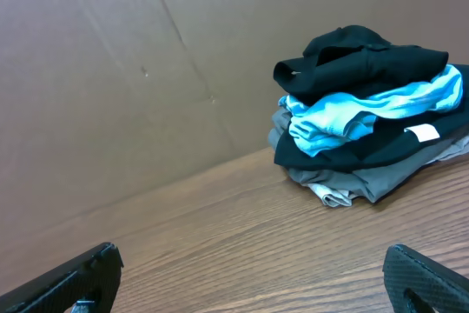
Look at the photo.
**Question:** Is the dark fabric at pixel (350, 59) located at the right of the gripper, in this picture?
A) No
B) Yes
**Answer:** B)

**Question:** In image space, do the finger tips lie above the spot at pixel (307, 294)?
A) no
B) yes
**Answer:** B)

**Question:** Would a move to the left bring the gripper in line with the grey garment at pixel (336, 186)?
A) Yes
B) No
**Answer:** B)

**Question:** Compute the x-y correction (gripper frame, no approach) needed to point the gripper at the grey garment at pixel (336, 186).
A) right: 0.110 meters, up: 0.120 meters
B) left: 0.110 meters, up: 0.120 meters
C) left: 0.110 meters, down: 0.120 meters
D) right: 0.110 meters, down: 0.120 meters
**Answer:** D)

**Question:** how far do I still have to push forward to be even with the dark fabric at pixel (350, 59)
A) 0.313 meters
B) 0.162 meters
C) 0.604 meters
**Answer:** A)

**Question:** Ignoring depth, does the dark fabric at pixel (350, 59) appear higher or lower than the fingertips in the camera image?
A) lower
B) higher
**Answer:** B)

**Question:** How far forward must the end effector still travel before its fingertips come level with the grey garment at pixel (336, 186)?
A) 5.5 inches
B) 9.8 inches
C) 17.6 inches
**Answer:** B)

